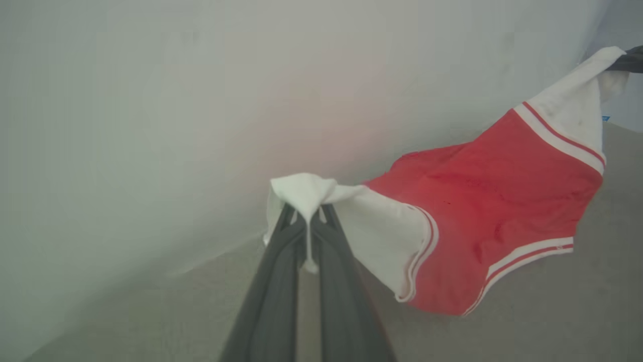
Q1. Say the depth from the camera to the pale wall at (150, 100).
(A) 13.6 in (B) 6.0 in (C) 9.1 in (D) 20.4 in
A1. (A) 13.6 in

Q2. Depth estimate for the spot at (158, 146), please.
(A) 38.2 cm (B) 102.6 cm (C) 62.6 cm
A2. (A) 38.2 cm

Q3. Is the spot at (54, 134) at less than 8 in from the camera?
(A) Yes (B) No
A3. (B) No

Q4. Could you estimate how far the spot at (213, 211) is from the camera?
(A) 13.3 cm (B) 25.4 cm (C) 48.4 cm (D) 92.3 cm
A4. (C) 48.4 cm

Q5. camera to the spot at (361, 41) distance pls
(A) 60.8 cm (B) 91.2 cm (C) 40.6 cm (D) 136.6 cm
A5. (C) 40.6 cm

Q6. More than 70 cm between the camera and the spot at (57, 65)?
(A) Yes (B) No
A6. (B) No

